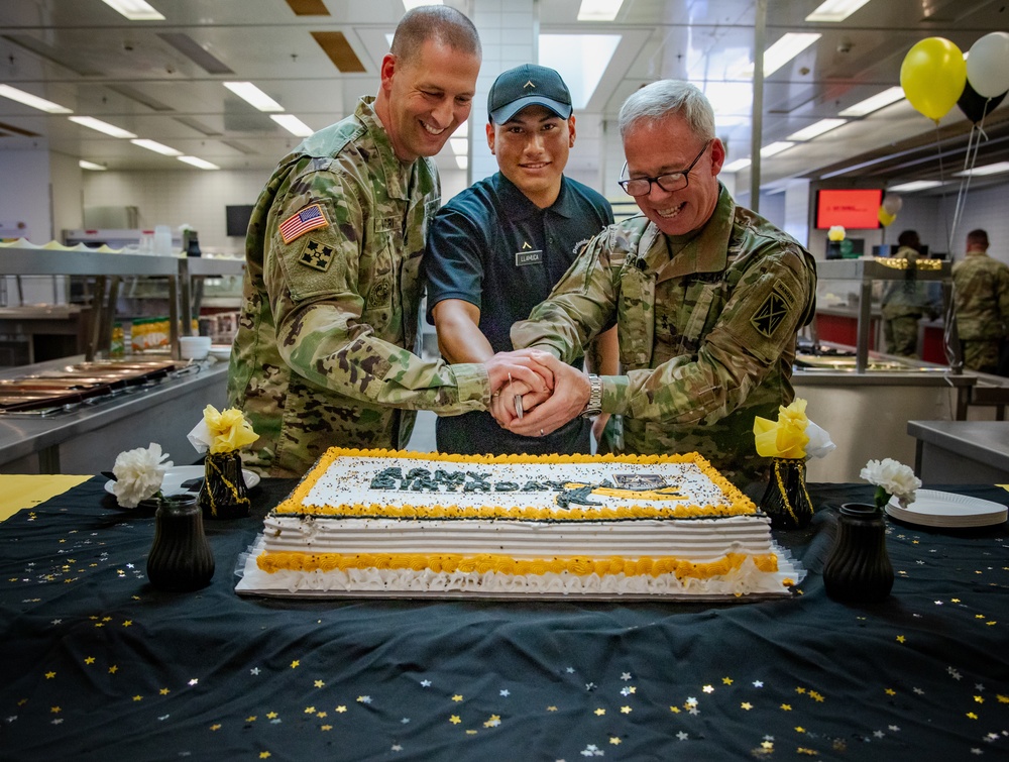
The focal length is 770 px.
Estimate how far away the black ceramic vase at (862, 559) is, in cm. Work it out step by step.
Edges: (859, 503), (859, 603)
Physical size ≈ 16.1 cm
Size in the image = 603 - 503 = 100 px
Distance from the camera = focal length · physical size / size in the image = 770 · 16.1 / 100 = 124.0 cm
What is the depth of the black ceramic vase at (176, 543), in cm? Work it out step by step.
Edges: (181, 494), (181, 592)
Physical size ≈ 16.1 cm
Size in the image = 592 - 494 = 98 px
Distance from the camera = focal length · physical size / size in the image = 770 · 16.1 / 98 = 126.5 cm
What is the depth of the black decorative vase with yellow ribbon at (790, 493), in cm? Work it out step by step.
Edges: (786, 459), (786, 529)
Physical size ≈ 14.5 cm
Size in the image = 529 - 459 = 70 px
Distance from the camera = focal length · physical size / size in the image = 770 · 14.5 / 70 = 159.5 cm
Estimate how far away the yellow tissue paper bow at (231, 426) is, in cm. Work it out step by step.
Edges: (209, 435), (258, 435)
Physical size ≈ 10.0 cm
Size in the image = 258 - 209 = 49 px
Distance from the camera = focal length · physical size / size in the image = 770 · 10.0 / 49 = 157.1 cm
